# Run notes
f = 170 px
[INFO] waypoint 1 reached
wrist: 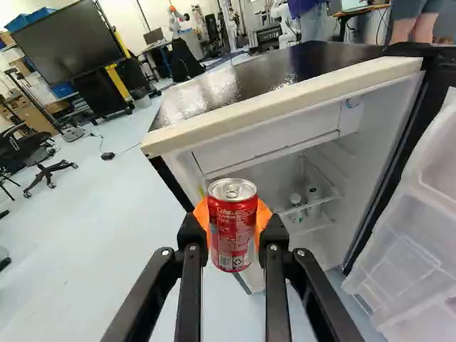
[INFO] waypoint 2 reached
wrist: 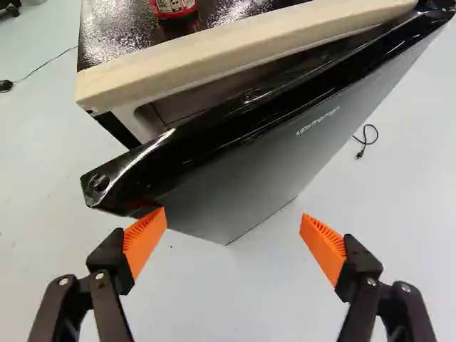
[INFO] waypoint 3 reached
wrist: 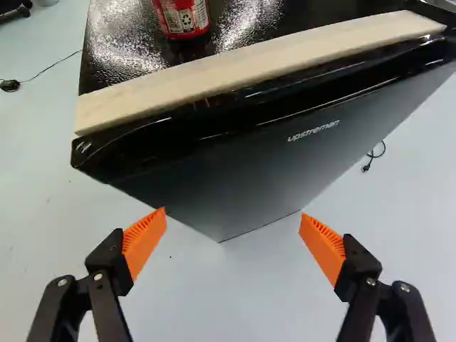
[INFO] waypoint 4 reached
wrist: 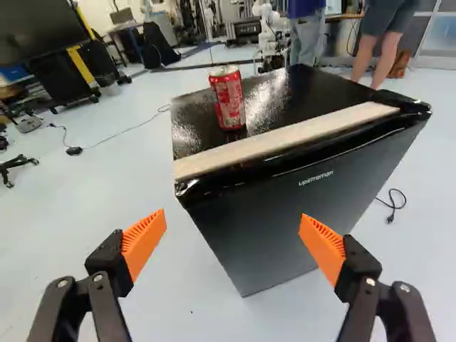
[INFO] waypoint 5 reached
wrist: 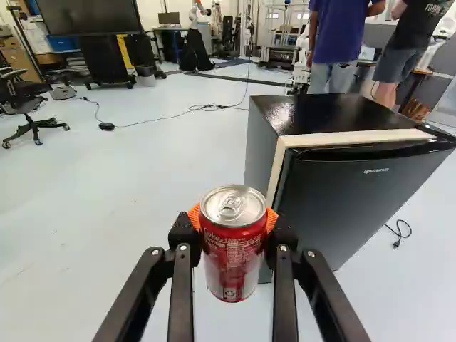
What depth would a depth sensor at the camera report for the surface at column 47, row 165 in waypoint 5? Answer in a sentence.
The range from the camera to the surface at column 47, row 165 in waypoint 5 is 5.2 feet.
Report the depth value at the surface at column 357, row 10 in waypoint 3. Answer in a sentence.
In camera coordinates, the surface at column 357, row 10 in waypoint 3 has a depth of 0.7 feet.
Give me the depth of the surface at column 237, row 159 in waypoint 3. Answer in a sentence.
The surface at column 237, row 159 in waypoint 3 sits 0.7 feet from the camera.
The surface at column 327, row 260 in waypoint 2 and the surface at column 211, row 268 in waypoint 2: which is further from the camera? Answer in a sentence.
When the surface at column 327, row 260 in waypoint 2 and the surface at column 211, row 268 in waypoint 2 are compared by camera distance, the farther is the surface at column 211, row 268 in waypoint 2.
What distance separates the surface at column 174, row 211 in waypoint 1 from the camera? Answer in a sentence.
The distance between the lens and the surface at column 174, row 211 in waypoint 1 is 4.1 feet.
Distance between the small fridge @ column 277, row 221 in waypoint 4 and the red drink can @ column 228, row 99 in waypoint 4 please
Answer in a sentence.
Measured in 3D, the distance from the small fridge @ column 277, row 221 in waypoint 4 to the red drink can @ column 228, row 99 in waypoint 4 is 0.9 feet.
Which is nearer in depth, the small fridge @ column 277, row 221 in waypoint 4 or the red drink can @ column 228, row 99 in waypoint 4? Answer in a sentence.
Comparing the small fridge @ column 277, row 221 in waypoint 4 and the red drink can @ column 228, row 99 in waypoint 4, the smaller distance from the camera belongs to the red drink can.
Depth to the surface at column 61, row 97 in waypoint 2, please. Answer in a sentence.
The surface at column 61, row 97 in waypoint 2 is at a depth of 4.5 feet.
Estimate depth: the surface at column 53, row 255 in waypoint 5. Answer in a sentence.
The surface at column 53, row 255 in waypoint 5 is at a depth of 3.1 feet.
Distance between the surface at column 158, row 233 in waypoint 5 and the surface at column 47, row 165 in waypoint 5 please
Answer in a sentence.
Between the surface at column 158, row 233 in waypoint 5 and the surface at column 47, row 165 in waypoint 5, the distance is 4.9 feet.
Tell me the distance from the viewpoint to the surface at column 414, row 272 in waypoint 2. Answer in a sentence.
The estimated depth of the surface at column 414, row 272 in waypoint 2 from the camera is 2.5 feet.
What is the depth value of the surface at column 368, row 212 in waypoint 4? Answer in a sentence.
The distance from the camera to the surface at column 368, row 212 in waypoint 4 is 3.4 feet.
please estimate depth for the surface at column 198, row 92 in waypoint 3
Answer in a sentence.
The estimated depth of the surface at column 198, row 92 in waypoint 3 from the camera is 0.5 feet.
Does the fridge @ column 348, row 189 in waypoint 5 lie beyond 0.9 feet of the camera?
Yes
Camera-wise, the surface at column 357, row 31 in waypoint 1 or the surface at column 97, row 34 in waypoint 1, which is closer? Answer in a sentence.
Looking at the surface at column 357, row 31 in waypoint 1 and the surface at column 97, row 34 in waypoint 1, what sits nearer the lens is the surface at column 357, row 31 in waypoint 1.
